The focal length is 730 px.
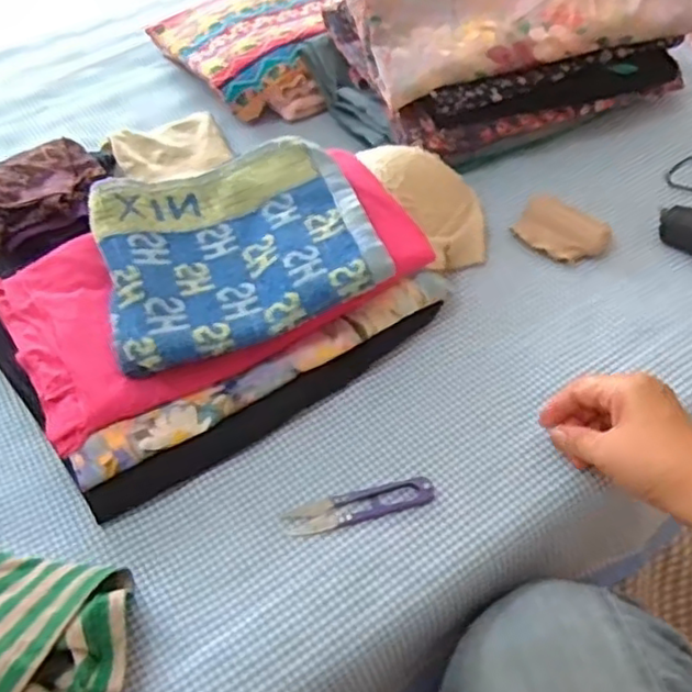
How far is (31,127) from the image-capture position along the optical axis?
2.718 feet

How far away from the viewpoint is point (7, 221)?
63.1 cm

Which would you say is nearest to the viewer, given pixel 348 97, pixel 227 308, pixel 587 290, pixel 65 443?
pixel 65 443

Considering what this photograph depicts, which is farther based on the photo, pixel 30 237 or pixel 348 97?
pixel 348 97

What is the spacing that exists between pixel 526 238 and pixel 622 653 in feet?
1.15

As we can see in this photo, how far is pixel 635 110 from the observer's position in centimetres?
74.5

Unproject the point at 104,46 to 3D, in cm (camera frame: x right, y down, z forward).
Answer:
(-30.9, -38.3, 92.9)

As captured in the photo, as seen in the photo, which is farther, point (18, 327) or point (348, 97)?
point (348, 97)

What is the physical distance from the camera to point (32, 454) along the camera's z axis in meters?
0.53

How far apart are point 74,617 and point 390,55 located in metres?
0.54

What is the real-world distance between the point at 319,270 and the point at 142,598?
253 millimetres

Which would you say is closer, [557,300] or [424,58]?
[557,300]

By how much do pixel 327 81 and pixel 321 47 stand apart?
35 mm

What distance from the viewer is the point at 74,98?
0.87 metres

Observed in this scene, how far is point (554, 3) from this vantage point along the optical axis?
687 millimetres

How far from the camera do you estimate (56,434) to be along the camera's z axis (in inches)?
19.52

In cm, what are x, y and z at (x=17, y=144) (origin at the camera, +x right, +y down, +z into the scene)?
(-36.7, -22.5, 80.9)

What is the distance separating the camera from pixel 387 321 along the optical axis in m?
0.56

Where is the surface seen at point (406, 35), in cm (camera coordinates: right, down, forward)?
(5.9, -30.2, 70.6)

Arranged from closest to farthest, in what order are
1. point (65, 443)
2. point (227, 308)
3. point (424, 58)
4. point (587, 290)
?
1. point (65, 443)
2. point (227, 308)
3. point (587, 290)
4. point (424, 58)

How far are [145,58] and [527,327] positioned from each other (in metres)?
0.62

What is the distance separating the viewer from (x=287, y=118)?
2.599 ft

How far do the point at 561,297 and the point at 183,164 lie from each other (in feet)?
1.29
